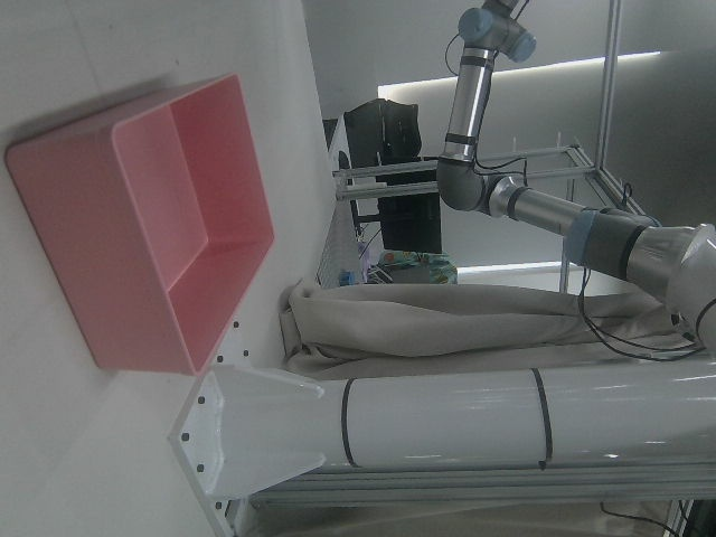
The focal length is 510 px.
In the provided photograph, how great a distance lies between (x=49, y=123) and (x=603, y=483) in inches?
34.47

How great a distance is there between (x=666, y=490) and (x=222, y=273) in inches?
29.42

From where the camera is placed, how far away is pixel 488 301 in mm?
1133

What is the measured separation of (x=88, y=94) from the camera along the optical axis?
0.522 meters

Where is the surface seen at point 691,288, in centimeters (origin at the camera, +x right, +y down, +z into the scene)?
(54.6, 3.6, 85.0)

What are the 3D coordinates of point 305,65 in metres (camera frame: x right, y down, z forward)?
(-0.164, -0.604, 1.553)

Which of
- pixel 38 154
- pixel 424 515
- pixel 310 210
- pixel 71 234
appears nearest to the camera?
pixel 38 154

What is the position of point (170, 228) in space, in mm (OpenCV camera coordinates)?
(-244, -48, 663)

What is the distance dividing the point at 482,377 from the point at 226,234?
0.424 m

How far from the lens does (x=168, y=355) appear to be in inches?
18.89

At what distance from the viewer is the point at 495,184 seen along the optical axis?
4.420 ft

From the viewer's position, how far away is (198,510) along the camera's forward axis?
2.232 feet

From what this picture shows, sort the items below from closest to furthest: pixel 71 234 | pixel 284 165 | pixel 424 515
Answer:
pixel 71 234 < pixel 424 515 < pixel 284 165

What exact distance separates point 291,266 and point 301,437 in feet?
1.892

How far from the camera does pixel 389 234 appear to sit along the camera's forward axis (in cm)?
277.7

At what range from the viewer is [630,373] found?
2.256 ft

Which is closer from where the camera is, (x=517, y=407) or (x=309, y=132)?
(x=517, y=407)

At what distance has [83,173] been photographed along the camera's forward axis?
15.79 inches

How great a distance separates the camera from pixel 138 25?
0.624 m

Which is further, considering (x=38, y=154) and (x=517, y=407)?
(x=517, y=407)

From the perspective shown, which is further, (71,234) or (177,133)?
(177,133)

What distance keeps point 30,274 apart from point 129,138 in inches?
8.62

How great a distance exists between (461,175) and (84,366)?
3.387ft
